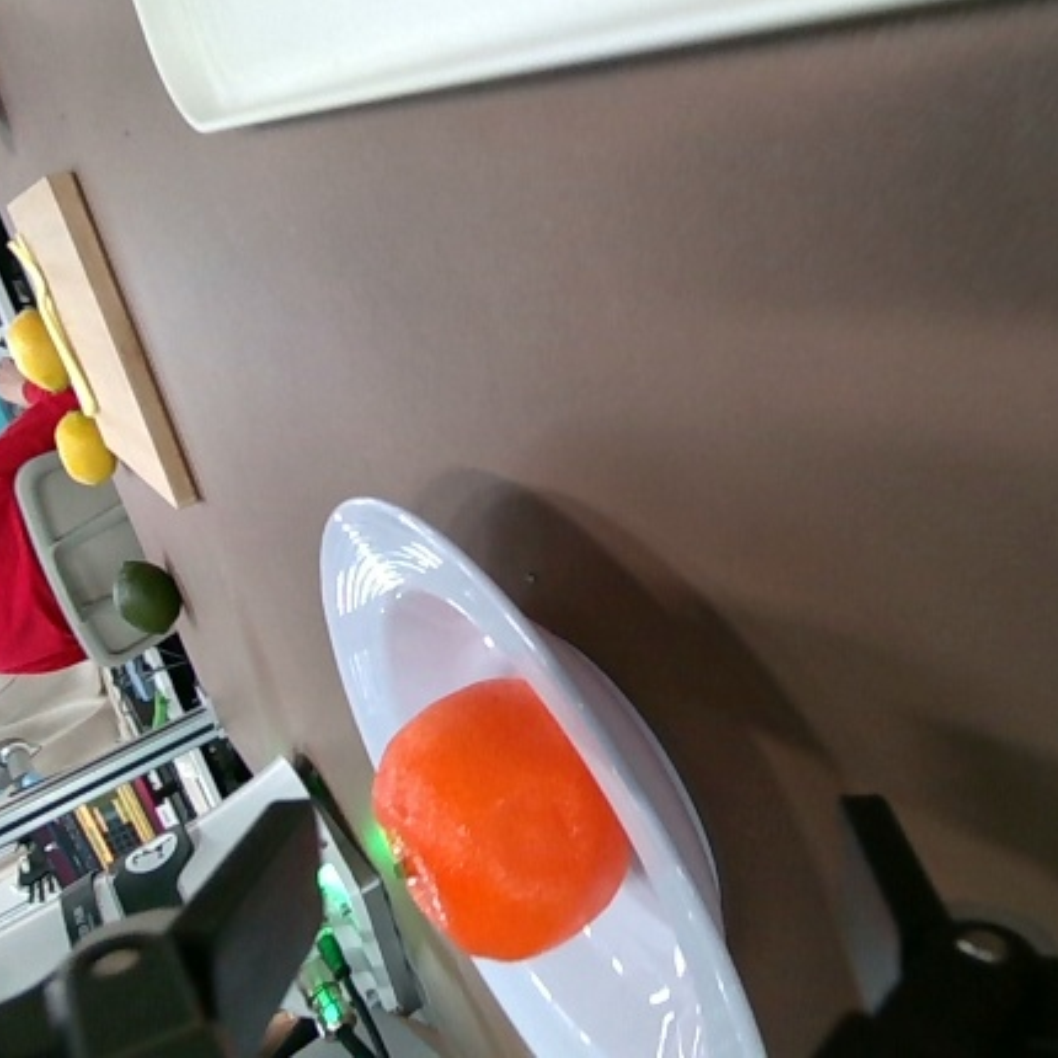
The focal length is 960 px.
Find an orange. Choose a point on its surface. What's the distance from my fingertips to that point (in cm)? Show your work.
Where the fingertips would meet: at (580, 818), depth ~ 16.4 cm
Orange: at (495, 818), depth ~ 23.4 cm
Forward = object depth - fingertip depth = 23.4 - 16.4 = 7.0 cm
Right of the fingertips ~ -2.6 cm
Down from the fingertips ~ 2.6 cm
Total distance = sqrt(forward**2 + right**2 + down**2) = sqrt(7.0**2 + (-2.6)**2 + 2.6**2) = 7.9 cm
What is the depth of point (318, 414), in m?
0.38
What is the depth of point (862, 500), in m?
0.15
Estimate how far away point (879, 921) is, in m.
0.12
